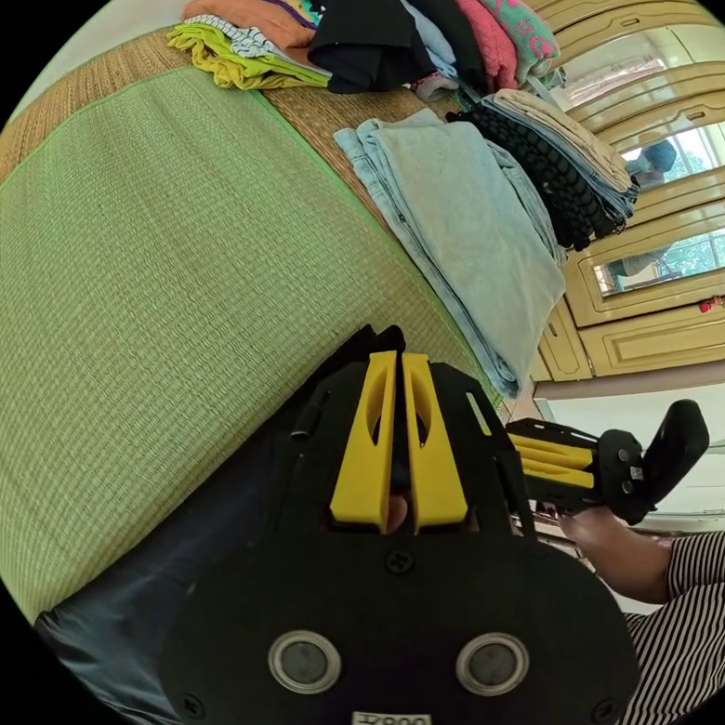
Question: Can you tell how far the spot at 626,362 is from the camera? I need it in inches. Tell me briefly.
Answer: Approximately 39.8 inches.

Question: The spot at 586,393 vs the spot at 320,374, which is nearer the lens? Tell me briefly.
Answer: It looks like the spot at 320,374 is nearer.

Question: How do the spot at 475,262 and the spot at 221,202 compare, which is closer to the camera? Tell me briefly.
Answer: The spot at 221,202, I think.

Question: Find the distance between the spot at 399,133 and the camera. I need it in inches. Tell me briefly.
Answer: About 11.6 inches.

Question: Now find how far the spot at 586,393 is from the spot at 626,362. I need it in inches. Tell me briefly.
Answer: 14.5 inches or so.

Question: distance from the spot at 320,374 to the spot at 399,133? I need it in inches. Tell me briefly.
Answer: I get 14.0 inches.

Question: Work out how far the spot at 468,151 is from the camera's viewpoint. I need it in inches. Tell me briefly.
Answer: That's 14.2 inches.

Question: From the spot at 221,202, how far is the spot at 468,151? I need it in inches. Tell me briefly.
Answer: I get 16.5 inches.

